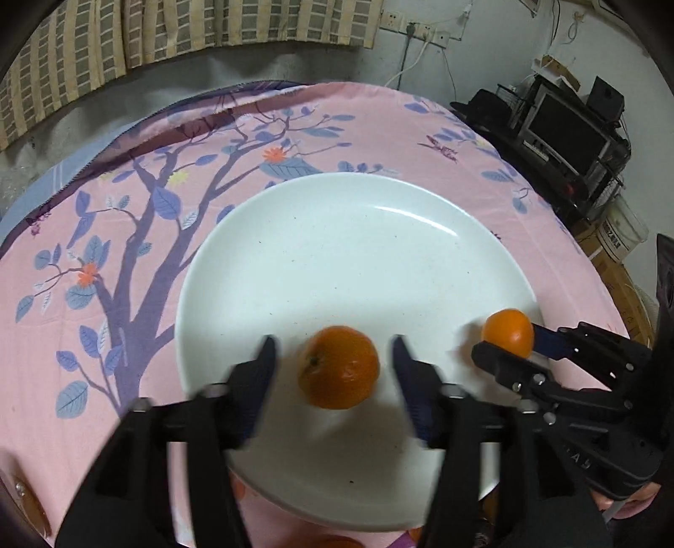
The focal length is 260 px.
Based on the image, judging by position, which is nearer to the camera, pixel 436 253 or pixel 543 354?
pixel 543 354

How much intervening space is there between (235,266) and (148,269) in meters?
0.08

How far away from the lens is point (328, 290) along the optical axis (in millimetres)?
179

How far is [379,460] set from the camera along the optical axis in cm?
11.8

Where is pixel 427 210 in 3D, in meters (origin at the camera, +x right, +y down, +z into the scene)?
(0.087, -0.062, 0.222)

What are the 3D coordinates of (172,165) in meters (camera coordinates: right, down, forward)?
(-0.182, -0.127, 0.231)

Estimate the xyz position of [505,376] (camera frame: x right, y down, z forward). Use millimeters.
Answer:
(93, 54, 110)

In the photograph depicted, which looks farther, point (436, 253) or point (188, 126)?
point (188, 126)

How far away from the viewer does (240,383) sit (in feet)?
0.26

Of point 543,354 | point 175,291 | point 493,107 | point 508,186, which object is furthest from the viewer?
point 493,107

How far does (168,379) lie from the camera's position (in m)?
0.13

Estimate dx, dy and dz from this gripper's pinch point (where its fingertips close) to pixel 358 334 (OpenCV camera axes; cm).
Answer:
(1.3, -0.5, 0.1)

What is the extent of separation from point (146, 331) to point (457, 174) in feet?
1.28

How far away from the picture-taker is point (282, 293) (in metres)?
0.17

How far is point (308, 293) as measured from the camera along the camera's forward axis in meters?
0.17

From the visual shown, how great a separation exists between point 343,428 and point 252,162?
259 mm

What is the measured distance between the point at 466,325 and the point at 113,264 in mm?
296

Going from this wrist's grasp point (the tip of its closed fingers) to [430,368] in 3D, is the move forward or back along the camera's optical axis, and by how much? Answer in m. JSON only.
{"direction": "back", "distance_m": 0.040}

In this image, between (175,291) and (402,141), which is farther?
(402,141)

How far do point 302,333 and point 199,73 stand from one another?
2.937 feet

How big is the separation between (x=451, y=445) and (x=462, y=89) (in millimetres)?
1376

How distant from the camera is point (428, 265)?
205 mm

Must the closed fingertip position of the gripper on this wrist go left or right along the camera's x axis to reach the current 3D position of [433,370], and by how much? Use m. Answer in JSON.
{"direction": "right", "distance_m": 0.039}

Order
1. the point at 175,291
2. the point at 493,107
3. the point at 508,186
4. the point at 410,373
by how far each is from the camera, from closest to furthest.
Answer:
the point at 410,373 → the point at 175,291 → the point at 508,186 → the point at 493,107

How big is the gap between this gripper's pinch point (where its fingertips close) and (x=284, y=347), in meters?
0.04

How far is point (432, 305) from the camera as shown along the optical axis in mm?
184

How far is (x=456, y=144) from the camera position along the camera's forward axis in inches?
14.83
